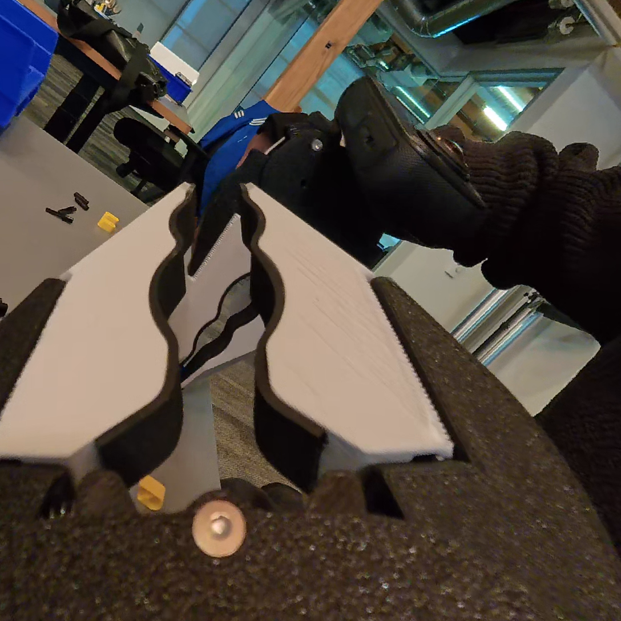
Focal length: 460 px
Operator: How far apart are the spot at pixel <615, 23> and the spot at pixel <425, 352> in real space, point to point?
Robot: 320.4 centimetres
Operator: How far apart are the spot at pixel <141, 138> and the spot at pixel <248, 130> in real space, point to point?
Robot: 53.4 centimetres
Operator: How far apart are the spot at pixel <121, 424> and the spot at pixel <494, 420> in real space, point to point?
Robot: 5.5 centimetres
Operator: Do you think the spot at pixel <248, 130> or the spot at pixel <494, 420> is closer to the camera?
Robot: The spot at pixel <494, 420>
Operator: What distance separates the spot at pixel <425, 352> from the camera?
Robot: 8.7 centimetres
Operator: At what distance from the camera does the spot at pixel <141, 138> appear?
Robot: 204.7 centimetres
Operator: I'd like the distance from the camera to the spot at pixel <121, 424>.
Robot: 6.6 centimetres
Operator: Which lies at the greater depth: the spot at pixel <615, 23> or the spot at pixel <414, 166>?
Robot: The spot at pixel <615, 23>
